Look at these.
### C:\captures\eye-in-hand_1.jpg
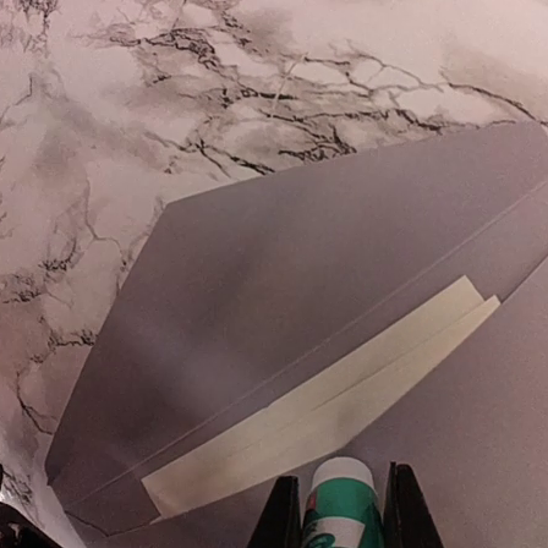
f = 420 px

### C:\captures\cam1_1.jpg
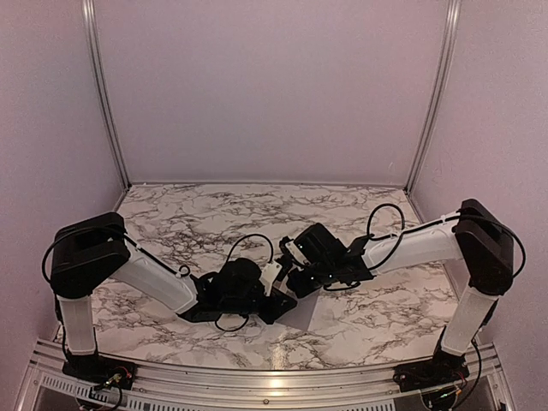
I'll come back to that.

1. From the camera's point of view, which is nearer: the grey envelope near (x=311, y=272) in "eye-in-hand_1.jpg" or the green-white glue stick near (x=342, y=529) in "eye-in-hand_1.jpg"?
The green-white glue stick is closest.
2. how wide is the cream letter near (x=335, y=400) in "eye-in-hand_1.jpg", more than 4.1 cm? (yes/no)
no
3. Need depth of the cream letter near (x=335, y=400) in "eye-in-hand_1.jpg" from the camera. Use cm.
Around 12.0 cm.
